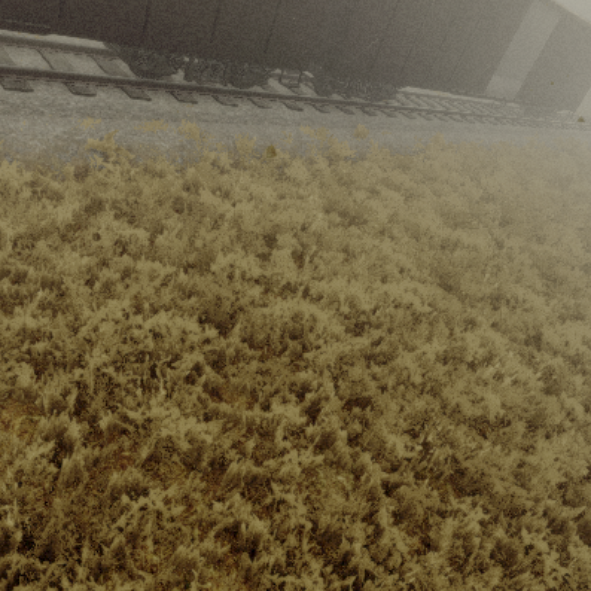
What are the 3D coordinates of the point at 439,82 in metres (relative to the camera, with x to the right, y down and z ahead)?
(4.62, -6.80, 14.18)

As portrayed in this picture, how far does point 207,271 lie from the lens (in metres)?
6.79

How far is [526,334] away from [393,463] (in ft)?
13.3

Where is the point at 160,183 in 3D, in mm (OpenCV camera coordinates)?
(-2023, -1722, 7247)

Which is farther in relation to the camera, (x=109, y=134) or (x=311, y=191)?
(x=311, y=191)

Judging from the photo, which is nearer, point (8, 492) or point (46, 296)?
point (8, 492)

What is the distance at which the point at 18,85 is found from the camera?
8016 mm

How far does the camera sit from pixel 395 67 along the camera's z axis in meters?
12.5

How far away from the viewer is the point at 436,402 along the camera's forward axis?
599 centimetres

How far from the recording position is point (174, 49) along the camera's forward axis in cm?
858

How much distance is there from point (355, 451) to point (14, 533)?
322 centimetres

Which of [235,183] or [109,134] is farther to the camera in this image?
[235,183]

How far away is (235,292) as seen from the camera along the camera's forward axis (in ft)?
21.9

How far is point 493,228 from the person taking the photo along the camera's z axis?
11.0 m

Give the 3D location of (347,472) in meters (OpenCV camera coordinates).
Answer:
(0.59, 1.87, 5.36)

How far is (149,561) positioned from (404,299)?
4664 mm

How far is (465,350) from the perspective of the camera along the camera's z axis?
6968mm

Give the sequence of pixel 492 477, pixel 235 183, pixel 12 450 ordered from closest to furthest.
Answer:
pixel 12 450, pixel 492 477, pixel 235 183

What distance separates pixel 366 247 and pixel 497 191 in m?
8.12

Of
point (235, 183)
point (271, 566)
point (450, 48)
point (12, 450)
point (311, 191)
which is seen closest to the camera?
point (271, 566)

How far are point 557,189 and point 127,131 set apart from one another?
45.1 ft

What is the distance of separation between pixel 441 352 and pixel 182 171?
549 centimetres

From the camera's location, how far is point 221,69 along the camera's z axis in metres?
9.69
